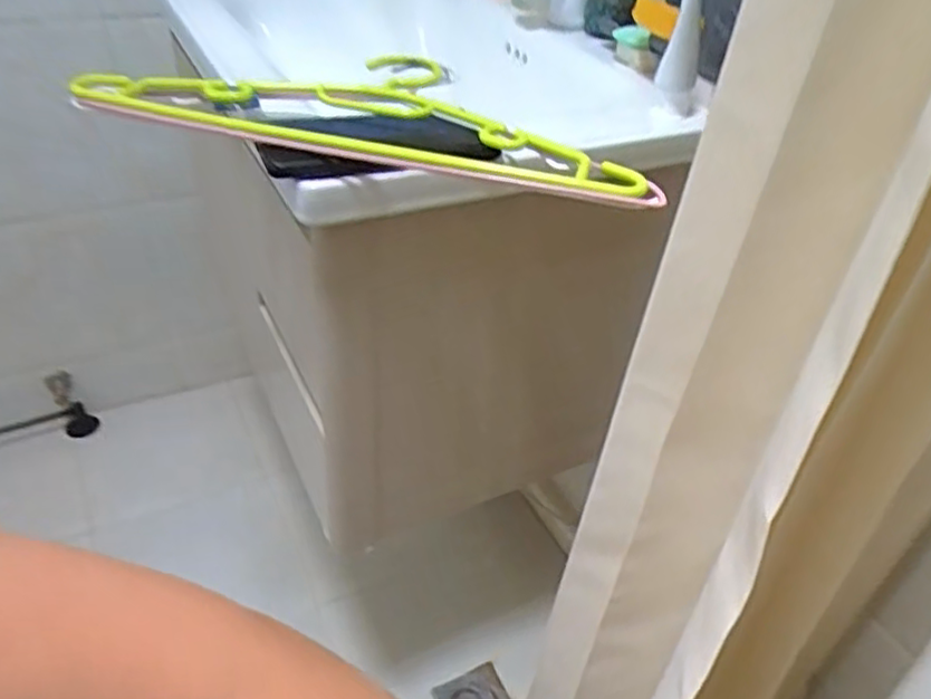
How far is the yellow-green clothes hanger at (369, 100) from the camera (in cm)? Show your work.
Edges: (69, 85), (661, 191)
Physical span ≈ 43.8 cm
Apparent span = √((661 − 69)² + (191 − 85)²) = 601 px
Focal length ≈ 730 px
Distance = focal length × physical span ÷ apparent span = 730 × 43.8 ÷ 601 = 53.2 cm
